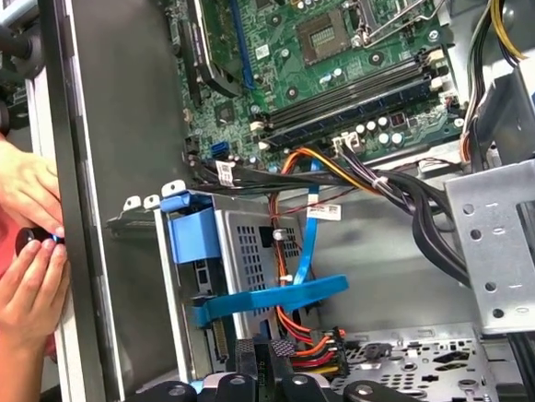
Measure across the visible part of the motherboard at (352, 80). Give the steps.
Physical size ≈ 26.2 cm
Edge pixels: (180, 80), (451, 80)
Size in the image = 451 - 180 = 271 px
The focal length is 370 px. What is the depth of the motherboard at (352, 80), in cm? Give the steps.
Depth = focal length × physical size / size in the image = 370 × 26.2 / 271 = 35.8 cm
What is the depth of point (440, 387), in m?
0.198
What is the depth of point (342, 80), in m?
0.315
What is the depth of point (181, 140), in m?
0.381
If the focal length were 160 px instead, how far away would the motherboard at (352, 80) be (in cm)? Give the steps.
Depth = focal length × physical size / size in the image = 160 × 26.2 / 271 = 15.5 cm
